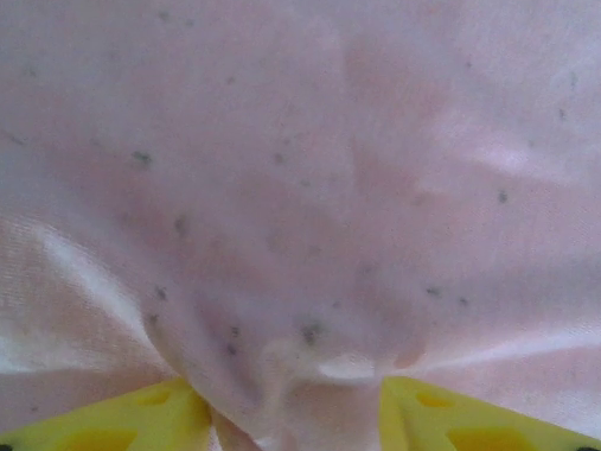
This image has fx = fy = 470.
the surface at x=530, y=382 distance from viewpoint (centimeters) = 11.5
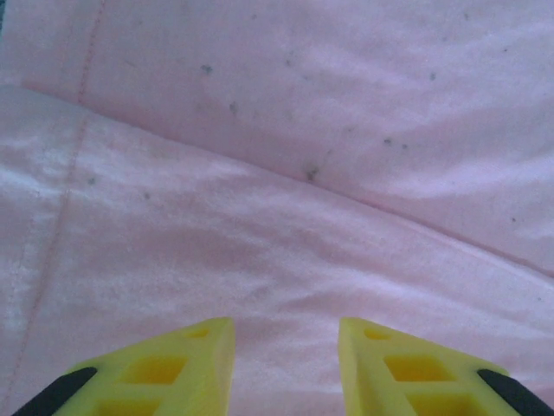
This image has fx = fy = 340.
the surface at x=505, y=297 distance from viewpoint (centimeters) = 13.6
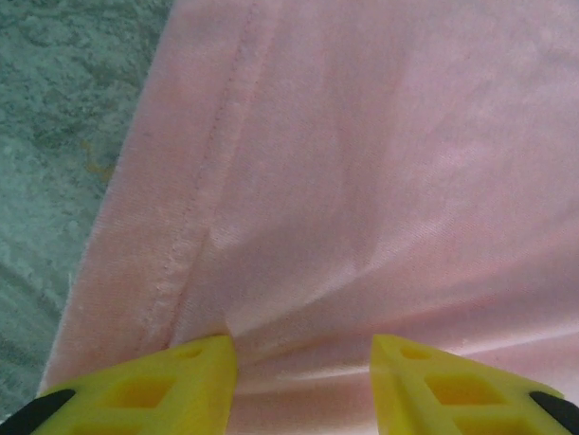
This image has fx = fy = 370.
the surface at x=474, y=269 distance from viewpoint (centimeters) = 11.3
